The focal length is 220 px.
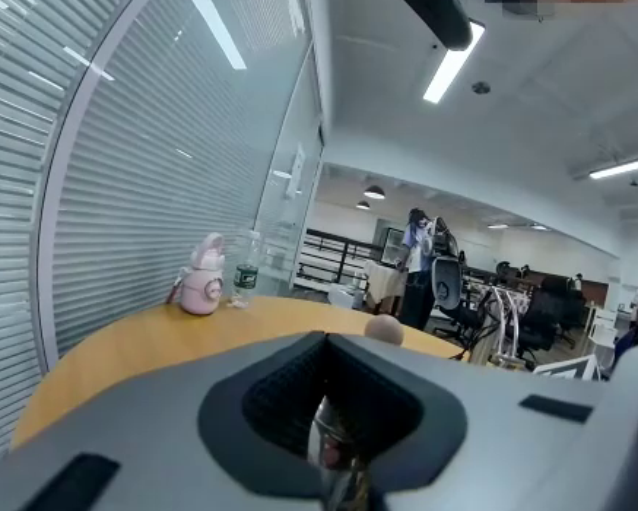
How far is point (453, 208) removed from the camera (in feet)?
15.474

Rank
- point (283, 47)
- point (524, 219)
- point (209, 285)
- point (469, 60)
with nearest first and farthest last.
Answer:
1. point (209, 285)
2. point (283, 47)
3. point (469, 60)
4. point (524, 219)

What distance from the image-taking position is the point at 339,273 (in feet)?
11.215

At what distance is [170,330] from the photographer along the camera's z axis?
41.3 centimetres

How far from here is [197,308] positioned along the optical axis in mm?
502

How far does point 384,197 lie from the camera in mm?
4697

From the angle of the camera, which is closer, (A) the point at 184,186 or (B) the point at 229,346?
(B) the point at 229,346

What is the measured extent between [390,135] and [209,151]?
330.7 cm

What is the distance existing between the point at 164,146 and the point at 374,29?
9.776ft

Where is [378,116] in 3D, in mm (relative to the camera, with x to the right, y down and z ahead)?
(985, -2271, 3103)

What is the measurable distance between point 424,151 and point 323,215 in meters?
2.500

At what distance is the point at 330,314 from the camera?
0.767 metres

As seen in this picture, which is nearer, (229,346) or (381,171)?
(229,346)

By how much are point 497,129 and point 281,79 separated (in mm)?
4124

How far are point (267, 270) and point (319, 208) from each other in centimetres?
325.9

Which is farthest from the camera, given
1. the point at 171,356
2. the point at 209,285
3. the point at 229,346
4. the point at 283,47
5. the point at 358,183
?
the point at 358,183

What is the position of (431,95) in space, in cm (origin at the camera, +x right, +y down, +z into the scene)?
(128.0, -178.2, 193.4)

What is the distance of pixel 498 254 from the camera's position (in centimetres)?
476.0

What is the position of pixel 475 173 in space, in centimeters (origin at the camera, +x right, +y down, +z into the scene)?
(264.9, -134.0, 307.8)

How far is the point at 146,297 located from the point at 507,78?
404.2 cm

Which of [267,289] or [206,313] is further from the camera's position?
[267,289]

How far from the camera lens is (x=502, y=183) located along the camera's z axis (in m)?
3.040

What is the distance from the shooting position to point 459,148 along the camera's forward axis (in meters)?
3.052
